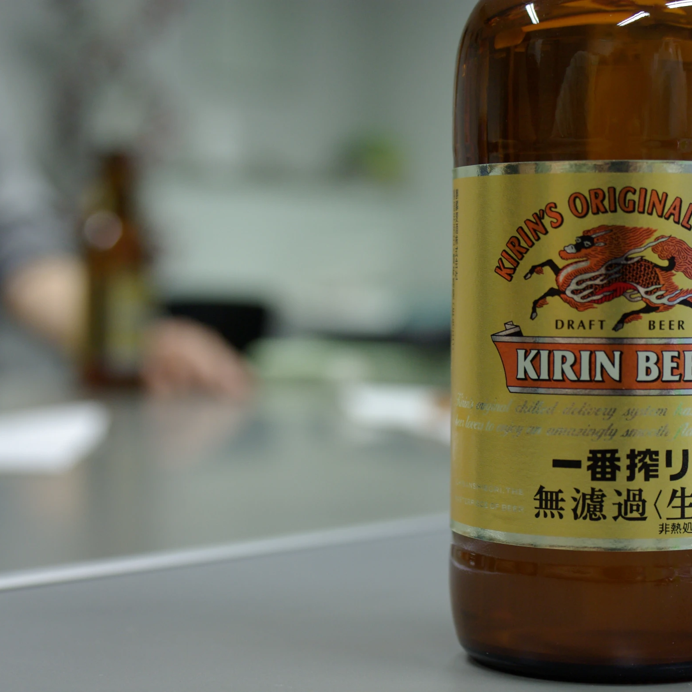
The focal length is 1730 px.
Ranking point (619, 559) and the beer bottle at (115, 276) by depth, the farther comes out as the beer bottle at (115, 276).
When point (505, 484) and point (113, 285) are compared by camera distance, the farther is point (113, 285).
Going straight from the beer bottle at (115, 276) to point (619, 559) covers 101 cm.
From the viewpoint of this photo, point (55, 290) is 198 cm away.
The Euclidean distance from point (55, 290) to point (113, 285) measures 34 cm.
